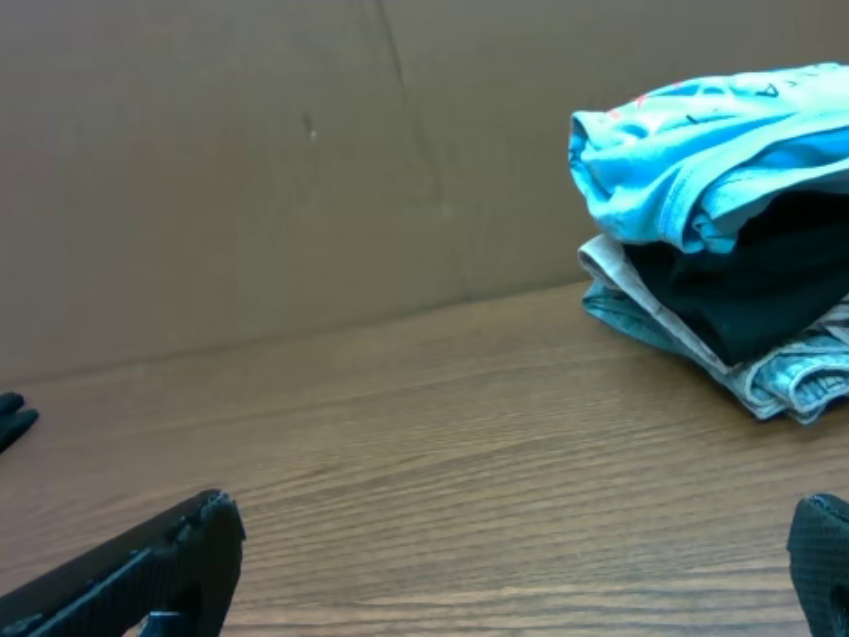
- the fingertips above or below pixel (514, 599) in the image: above
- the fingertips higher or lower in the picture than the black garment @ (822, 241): lower
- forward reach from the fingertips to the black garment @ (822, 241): 10 in
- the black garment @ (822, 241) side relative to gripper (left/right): right
